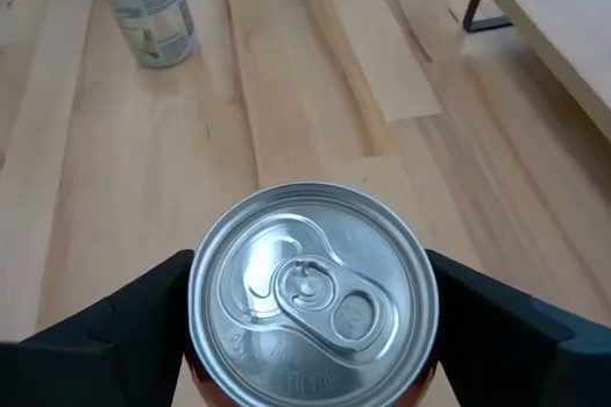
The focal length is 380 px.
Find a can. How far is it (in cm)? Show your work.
Pixel: (313, 294)
Opposite edges: (189, 293), (437, 295)
Size in pixels = √((437 − 189)² + (295 − 293)²) = 248 px
Physical size ≈ 5.4 cm
Depth = focal length × physical size ÷ size in pixels = 380 × 5.4 ÷ 248 = 8.3 cm
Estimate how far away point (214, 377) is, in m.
0.076
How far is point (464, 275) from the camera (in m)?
0.087
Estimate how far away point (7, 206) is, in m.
0.257
